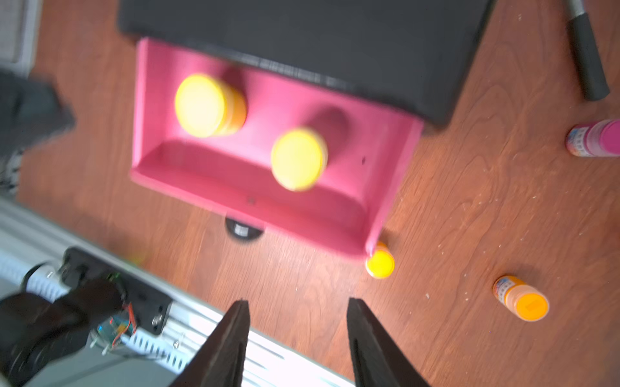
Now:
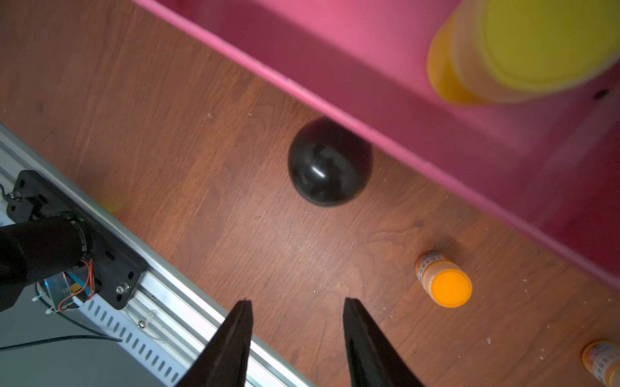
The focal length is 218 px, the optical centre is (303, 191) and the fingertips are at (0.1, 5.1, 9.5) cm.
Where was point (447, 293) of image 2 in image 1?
[379, 269]
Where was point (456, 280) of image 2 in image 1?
[382, 258]
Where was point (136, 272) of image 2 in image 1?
[164, 305]
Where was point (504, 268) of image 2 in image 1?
[423, 240]
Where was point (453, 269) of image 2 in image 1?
[379, 251]
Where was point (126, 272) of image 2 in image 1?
[157, 307]
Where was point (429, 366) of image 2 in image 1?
[391, 325]
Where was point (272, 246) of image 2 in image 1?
[258, 262]
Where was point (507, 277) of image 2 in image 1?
[427, 246]
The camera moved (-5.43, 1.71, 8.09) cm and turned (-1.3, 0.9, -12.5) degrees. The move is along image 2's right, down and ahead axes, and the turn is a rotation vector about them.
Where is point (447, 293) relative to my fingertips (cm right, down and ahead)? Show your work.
In image 1: (379, 269)
Lens distortion: small
With the camera's turn undone = (379, 269) rotated by (1.3, -0.9, 12.5) degrees = (357, 277)
Disparity in x = 357 - 447 = -90 px
Pixels from centre = 357 - 303 = 54 px
Depth = (focal length * move right - pixels from centre * move ahead) / disparity = (218 * (-5.43) - 54 * 8.09) / (-90) = (-1183.74 - 436.86) / (-90) = -1620.6 / (-90) = 18.0 cm
Right of the camera: about 11.9 cm
Down from the camera: about 7.9 cm
From the fingertips = (right, down, depth) - fingertips = (11.9, 7.9, 18.0) - (0.1, 5.1, 9.5) = (11.8, 2.8, 8.5) cm
If I closed now, would that point be between the fingertips? no
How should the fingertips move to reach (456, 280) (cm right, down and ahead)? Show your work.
In image 1: (382, 258)
Lens distortion: small
With the camera's turn undone = (382, 258) rotated by (1.3, -0.9, 12.5) degrees = (362, 267)
Disparity in x = 362 - 456 = -94 px
Pixels from centre = 362 - 303 = 59 px
Depth = (focal length * move right - pixels from centre * move ahead) / disparity = (218 * (-5.43) - 59 * 8.09) / (-94) = (-1183.74 - 477.31) / (-94) = -1661.05 / (-94) = 17.7 cm
Right of the camera: about 12.5 cm
Down from the camera: about 6.7 cm
From the fingertips = (right, down, depth) - fingertips = (12.5, 6.7, 17.7) - (0.1, 5.1, 9.5) = (12.4, 1.6, 8.2) cm
If I closed now, would that point be between the fingertips? no
